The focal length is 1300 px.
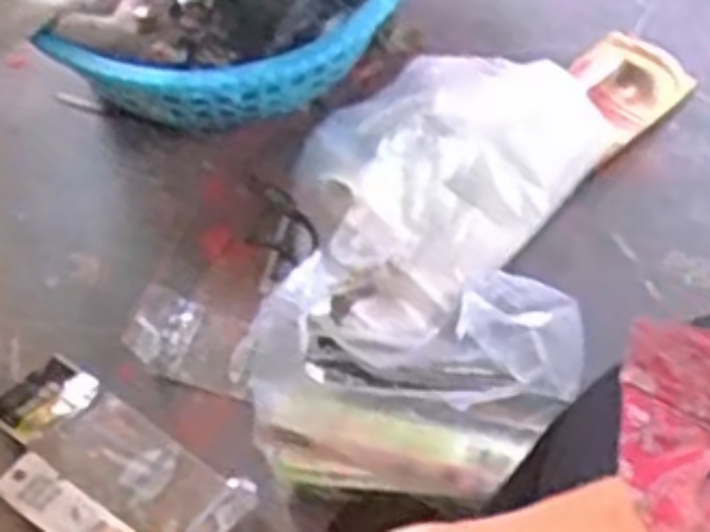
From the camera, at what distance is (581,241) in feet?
3.157

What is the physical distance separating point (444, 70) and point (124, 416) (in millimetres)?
365

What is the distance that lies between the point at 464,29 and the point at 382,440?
1.568 ft

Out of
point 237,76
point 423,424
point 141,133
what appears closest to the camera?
point 423,424

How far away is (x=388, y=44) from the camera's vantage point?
1.096 metres

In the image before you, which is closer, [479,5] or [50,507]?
[50,507]

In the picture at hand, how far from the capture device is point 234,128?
3.409 feet

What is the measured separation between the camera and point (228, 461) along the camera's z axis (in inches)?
34.66

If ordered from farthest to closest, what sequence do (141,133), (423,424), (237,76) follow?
1. (141,133)
2. (237,76)
3. (423,424)

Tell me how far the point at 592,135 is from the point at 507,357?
31.4 cm

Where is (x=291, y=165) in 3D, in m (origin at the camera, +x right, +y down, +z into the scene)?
(-0.050, -0.079, 1.026)

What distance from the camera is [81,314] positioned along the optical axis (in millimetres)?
966

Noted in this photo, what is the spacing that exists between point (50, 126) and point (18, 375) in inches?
9.64

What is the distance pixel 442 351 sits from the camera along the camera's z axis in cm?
85.7

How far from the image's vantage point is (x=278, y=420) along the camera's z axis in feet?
2.704

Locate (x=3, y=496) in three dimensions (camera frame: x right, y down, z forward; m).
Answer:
(-0.232, 0.153, 0.871)

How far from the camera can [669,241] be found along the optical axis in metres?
0.964

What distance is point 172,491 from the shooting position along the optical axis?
2.830 feet

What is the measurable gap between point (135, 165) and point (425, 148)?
0.236 m

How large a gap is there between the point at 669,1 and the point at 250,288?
1.509 ft

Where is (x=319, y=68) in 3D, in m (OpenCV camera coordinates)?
(-0.027, -0.150, 0.986)

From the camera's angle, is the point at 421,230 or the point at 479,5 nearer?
the point at 421,230

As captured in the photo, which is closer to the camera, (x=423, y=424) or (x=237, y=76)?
(x=423, y=424)
